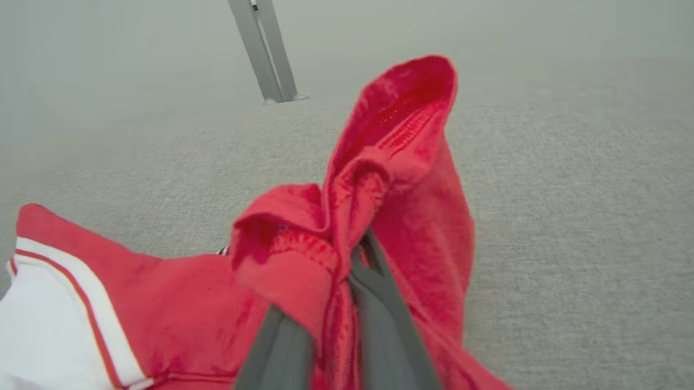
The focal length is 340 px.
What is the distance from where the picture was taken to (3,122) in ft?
2.630

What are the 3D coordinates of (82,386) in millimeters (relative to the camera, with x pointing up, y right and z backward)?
(-94, -129, -156)

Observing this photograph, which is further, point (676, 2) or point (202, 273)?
point (676, 2)

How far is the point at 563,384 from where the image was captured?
14.5 cm

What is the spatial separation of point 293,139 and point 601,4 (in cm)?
61.0

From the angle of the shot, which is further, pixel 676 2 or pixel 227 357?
pixel 676 2

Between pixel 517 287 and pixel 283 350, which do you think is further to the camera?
pixel 517 287

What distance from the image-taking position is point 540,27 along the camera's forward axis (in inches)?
24.39

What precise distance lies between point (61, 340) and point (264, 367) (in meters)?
0.188

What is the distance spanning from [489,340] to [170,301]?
161 millimetres

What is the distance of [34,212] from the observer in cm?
22.6

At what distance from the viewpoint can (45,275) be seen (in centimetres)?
20.7

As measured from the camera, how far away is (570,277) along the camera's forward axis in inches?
7.01

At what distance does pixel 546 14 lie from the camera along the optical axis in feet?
1.987

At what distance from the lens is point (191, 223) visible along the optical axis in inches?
9.90

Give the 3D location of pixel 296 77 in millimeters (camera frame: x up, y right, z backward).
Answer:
(242, -104, -705)

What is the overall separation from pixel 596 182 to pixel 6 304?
38.4 cm
